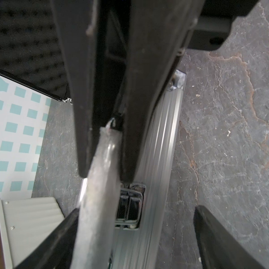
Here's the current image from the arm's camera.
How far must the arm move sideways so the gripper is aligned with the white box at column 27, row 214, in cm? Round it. It's 24 cm left.
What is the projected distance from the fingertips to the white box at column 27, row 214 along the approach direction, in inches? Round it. 6 in from the fingertips.
